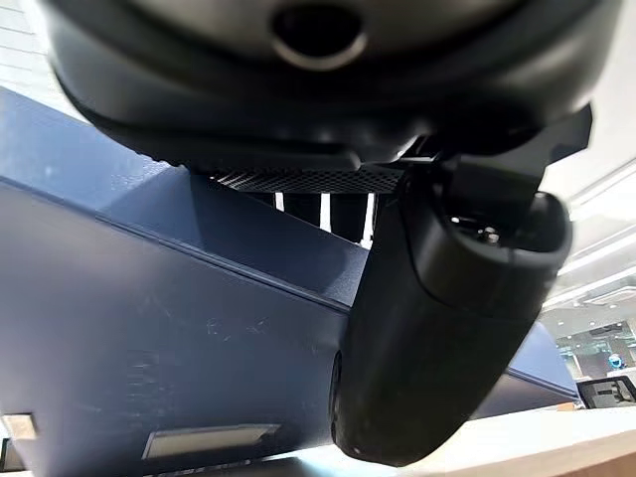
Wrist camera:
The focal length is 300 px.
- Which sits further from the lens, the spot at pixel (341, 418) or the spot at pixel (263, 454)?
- The spot at pixel (263, 454), by depth.
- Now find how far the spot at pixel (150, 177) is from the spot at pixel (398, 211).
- It's about 83 mm.
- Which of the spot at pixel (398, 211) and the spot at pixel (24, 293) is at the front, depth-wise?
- That's the spot at pixel (398, 211).
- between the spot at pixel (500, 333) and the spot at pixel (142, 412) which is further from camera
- The spot at pixel (142, 412) sits farther back.
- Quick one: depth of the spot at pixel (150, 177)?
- The spot at pixel (150, 177) sits about 101 mm away.
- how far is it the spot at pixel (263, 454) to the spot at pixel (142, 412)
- I get 72 mm.
